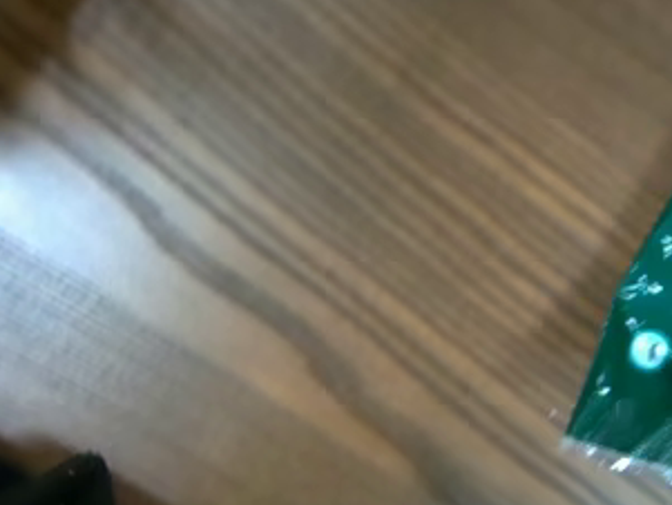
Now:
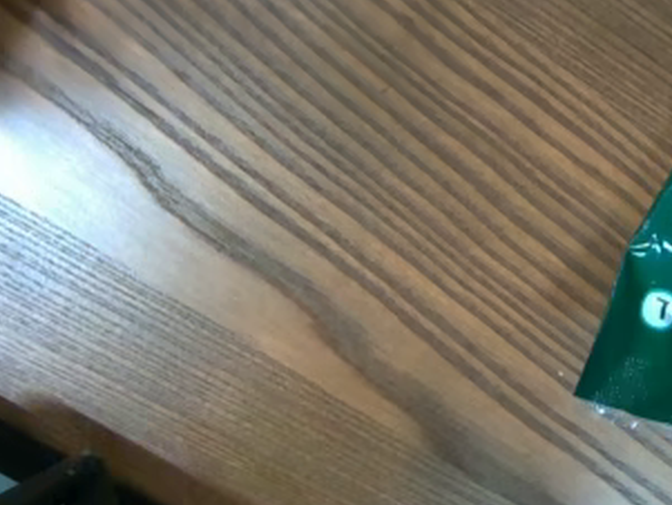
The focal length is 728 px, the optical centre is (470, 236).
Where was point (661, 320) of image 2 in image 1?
[651, 361]
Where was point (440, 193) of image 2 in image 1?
[434, 236]
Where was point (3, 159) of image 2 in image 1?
[9, 202]
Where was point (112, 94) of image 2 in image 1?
[117, 140]
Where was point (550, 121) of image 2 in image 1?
[541, 167]
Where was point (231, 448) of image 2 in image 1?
[225, 487]
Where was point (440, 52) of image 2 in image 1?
[435, 100]
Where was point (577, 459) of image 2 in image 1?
[569, 499]
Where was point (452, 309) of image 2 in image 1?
[445, 349]
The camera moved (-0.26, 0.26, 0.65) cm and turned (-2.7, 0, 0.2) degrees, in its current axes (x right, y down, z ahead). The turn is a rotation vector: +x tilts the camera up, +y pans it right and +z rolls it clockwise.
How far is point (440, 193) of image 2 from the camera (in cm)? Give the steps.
In image 1: (434, 236)
Lens distortion: small
Corrected for the turn = (434, 236) rotated by (2.7, 0, -0.2) degrees = (434, 202)
Shift in y = 202 - 193 = 9 px, too small to triangulate
Estimated depth: about 26.4 cm
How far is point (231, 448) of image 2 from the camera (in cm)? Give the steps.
In image 1: (225, 487)
Lens distortion: small
Corrected for the turn = (225, 487) rotated by (2.7, 0, -0.2) degrees = (229, 450)
Shift in x = 229 - 231 = -2 px, too small to triangulate
Estimated depth: about 29.1 cm
